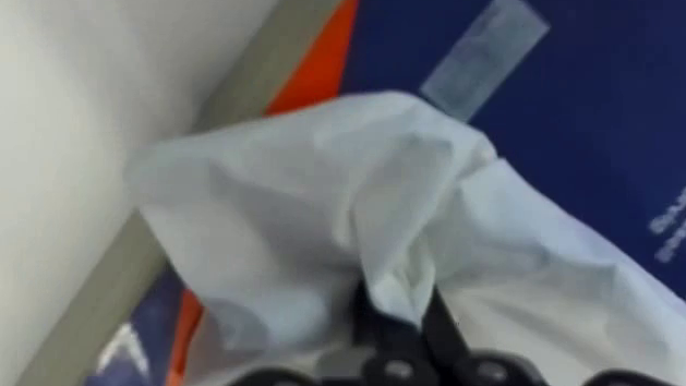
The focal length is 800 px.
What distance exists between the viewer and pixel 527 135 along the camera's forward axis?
0.569 feet

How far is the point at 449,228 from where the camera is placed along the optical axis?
156 millimetres

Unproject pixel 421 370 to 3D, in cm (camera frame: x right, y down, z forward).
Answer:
(1.2, 2.9, 13.0)

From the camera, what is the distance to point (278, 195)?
149mm

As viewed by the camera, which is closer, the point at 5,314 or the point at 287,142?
the point at 287,142

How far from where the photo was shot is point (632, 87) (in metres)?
0.18

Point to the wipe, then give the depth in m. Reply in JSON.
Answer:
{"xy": [300, 203], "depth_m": 0.150}

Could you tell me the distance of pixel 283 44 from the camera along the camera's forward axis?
171 millimetres

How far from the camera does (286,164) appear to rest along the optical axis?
0.15m

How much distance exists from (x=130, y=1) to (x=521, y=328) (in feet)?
0.36

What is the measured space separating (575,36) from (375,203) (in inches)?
2.13

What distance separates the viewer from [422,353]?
138 mm

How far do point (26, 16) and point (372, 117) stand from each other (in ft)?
0.28

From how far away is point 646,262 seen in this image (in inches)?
7.58

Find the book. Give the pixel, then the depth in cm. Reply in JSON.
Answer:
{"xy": [594, 115], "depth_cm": 17.6}

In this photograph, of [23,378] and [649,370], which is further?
[23,378]

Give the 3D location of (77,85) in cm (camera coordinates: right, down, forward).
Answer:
(-6.2, -2.5, 18.4)

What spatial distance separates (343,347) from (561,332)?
43mm
